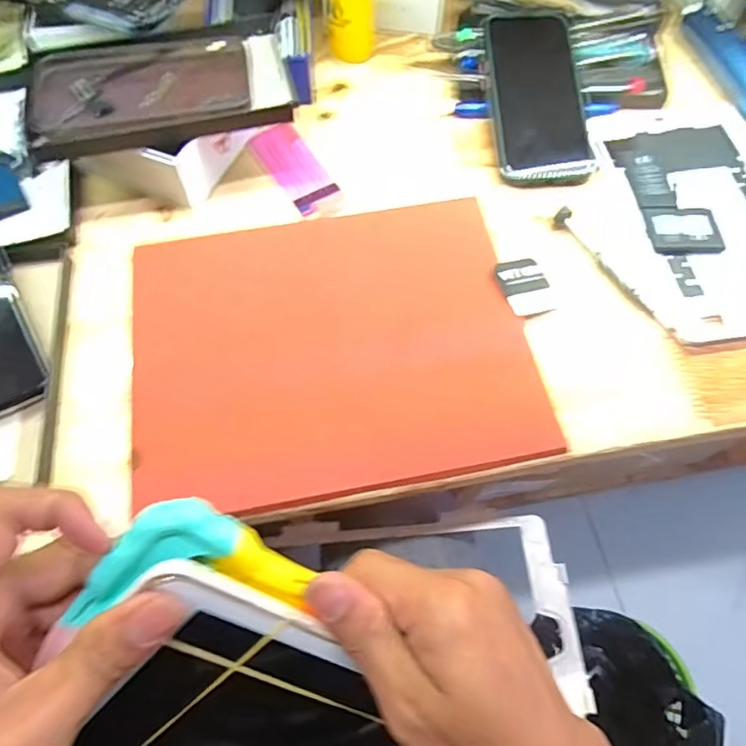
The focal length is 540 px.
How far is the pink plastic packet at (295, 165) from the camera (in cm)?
41.2
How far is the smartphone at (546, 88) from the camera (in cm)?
41.5
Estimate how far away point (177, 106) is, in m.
0.359
